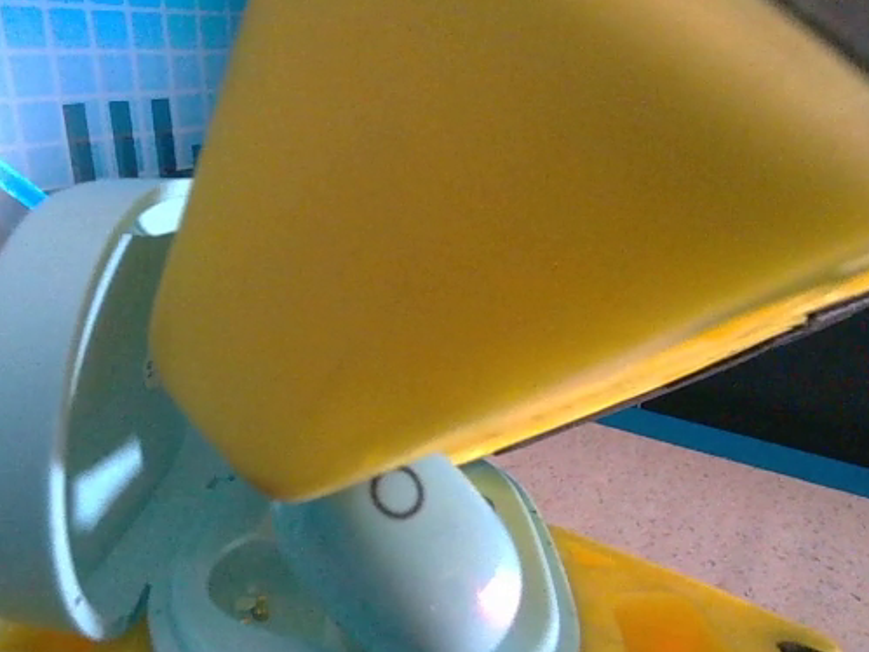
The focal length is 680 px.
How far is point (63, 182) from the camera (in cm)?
56.3
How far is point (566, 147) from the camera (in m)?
0.028
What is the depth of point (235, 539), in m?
0.063
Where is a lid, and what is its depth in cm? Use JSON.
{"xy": [32, 391], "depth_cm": 4.5}
